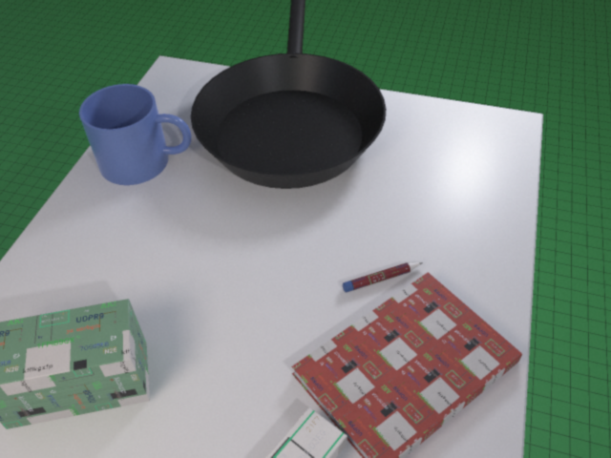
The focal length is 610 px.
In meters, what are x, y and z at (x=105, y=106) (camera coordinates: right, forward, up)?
(-0.242, 0.730, 0.148)

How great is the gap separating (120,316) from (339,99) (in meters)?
0.444

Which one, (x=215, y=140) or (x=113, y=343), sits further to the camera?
(x=215, y=140)

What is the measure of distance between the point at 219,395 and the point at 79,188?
329 millimetres

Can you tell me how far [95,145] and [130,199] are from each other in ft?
0.239

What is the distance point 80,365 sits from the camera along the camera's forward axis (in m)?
0.484

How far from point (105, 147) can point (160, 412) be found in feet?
1.019

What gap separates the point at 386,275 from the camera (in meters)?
0.623

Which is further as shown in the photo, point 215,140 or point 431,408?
point 215,140

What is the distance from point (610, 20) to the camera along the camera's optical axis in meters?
2.189

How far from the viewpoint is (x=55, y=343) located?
0.497m

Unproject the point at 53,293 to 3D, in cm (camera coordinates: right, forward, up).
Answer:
(-26.1, 62.4, -6.7)

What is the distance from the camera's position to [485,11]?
2.243 meters

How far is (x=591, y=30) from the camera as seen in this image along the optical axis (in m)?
2.151

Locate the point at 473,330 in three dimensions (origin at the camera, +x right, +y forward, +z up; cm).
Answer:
(15.6, 57.4, -9.5)

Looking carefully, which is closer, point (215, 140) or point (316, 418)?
point (316, 418)

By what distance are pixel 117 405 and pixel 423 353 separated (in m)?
0.278

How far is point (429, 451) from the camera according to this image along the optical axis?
513mm

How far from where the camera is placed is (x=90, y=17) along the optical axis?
2270mm

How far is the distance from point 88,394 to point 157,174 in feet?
1.000

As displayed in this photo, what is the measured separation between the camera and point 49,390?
49.6 centimetres
